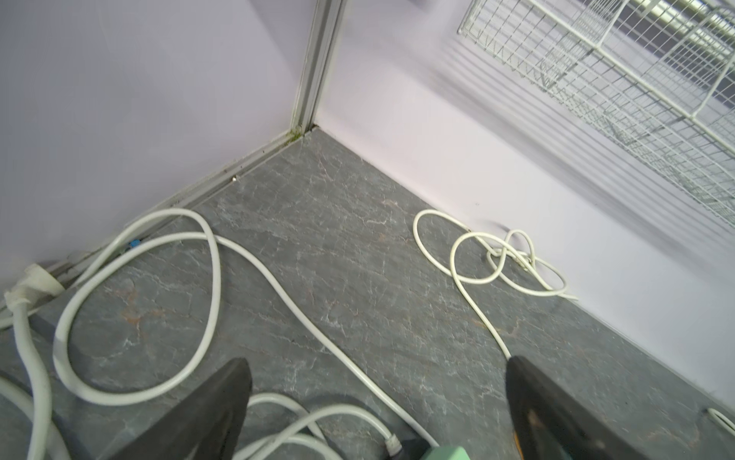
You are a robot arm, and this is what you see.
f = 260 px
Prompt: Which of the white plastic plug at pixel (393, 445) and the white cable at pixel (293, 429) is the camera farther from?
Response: the white plastic plug

